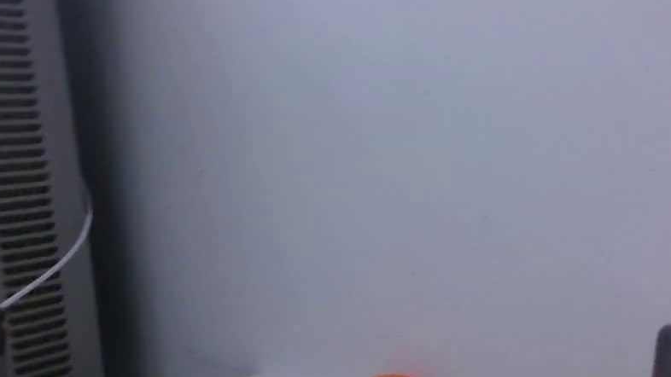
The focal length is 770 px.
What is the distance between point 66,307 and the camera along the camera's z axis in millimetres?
1122

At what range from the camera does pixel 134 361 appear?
50.32 inches

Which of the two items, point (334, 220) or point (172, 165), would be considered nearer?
point (334, 220)

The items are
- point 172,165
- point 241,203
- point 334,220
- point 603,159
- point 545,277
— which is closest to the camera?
point 603,159

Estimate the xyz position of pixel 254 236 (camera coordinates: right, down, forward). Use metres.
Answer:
(-0.102, 0.061, 0.993)

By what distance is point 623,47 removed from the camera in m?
0.604

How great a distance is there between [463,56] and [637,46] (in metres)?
0.169

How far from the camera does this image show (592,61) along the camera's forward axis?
62.5 cm

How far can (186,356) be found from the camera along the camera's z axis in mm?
1159

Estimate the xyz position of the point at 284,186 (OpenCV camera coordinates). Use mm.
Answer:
(-60, -3, 934)

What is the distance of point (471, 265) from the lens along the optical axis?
2.457 feet

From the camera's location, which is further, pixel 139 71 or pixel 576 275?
pixel 139 71

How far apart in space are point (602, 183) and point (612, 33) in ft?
0.406

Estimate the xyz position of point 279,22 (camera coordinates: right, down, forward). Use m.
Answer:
(-0.063, -0.190, 0.897)

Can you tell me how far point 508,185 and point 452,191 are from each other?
6.6 centimetres

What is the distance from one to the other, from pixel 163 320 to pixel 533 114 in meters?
0.725

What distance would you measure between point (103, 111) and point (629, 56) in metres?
0.847

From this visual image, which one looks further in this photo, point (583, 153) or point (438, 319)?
point (438, 319)

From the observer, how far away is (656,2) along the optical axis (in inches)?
22.80

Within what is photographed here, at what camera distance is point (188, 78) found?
3.433 feet

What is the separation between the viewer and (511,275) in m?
0.717

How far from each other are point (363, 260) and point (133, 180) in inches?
18.71

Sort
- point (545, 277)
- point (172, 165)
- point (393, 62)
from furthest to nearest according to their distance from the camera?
point (172, 165) → point (393, 62) → point (545, 277)
